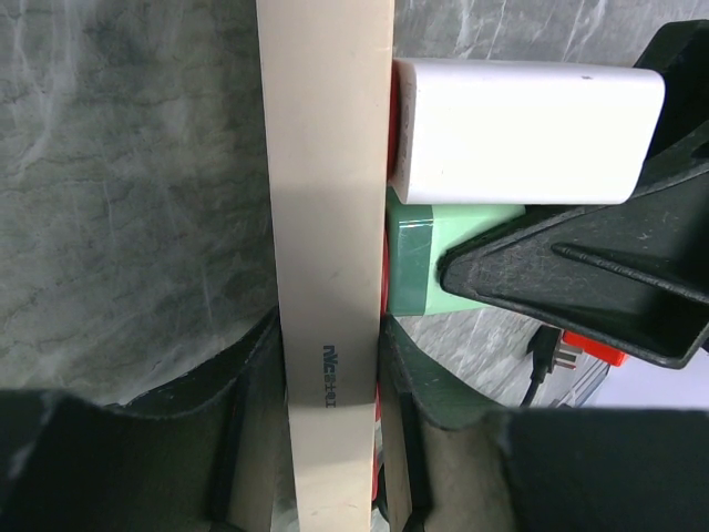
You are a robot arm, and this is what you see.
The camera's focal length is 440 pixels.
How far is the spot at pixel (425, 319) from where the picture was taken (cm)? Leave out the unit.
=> 25
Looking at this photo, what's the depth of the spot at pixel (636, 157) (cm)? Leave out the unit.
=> 11
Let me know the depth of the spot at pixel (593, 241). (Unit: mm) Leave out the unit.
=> 131
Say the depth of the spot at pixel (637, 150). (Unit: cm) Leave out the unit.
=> 11
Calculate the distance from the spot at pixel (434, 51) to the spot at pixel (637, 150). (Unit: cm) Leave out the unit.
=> 10
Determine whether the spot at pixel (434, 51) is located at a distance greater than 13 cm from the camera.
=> Yes.
